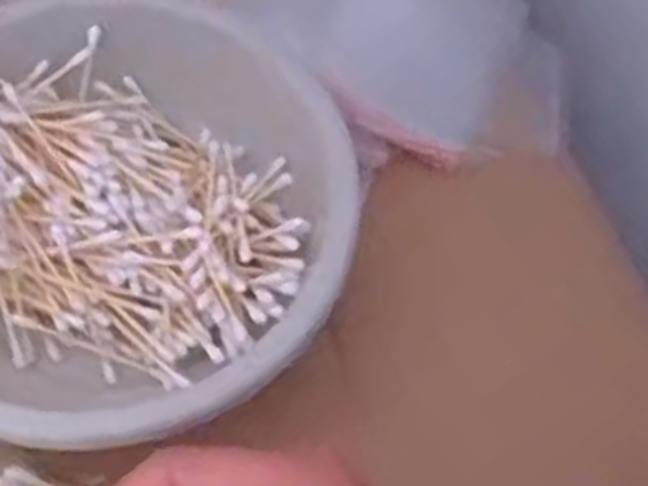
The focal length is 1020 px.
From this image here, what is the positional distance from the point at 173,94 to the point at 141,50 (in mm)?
24

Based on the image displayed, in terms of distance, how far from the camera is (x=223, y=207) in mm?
415

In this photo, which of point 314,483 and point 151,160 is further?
point 151,160

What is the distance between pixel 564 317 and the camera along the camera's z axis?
47.3 centimetres

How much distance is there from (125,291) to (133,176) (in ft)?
0.161

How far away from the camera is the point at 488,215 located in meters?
0.477

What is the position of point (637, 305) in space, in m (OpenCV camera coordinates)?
(0.140, 0.028, 0.468)

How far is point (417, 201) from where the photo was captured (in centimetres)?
48.3

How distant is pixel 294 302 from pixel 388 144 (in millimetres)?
122

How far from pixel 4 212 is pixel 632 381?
0.282 m

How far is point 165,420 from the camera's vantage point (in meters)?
0.357

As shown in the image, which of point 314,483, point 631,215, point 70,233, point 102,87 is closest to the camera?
point 314,483

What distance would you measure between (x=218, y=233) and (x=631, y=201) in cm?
28.5

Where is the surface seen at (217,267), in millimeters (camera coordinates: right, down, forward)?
(-42, 10, 399)

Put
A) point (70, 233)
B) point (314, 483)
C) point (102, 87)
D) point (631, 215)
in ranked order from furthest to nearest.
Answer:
point (631, 215) → point (102, 87) → point (70, 233) → point (314, 483)

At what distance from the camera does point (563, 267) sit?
18.59 inches

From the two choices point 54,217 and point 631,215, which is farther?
point 631,215

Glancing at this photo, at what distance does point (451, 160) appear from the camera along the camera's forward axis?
0.477 metres

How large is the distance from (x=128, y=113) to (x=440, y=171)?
14.6cm

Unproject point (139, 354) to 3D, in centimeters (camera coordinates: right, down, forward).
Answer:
(-7.5, 4.6, 41.4)

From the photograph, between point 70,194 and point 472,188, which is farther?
point 472,188

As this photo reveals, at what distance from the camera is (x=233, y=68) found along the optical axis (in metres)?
0.442

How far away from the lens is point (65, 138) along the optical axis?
42.5 cm
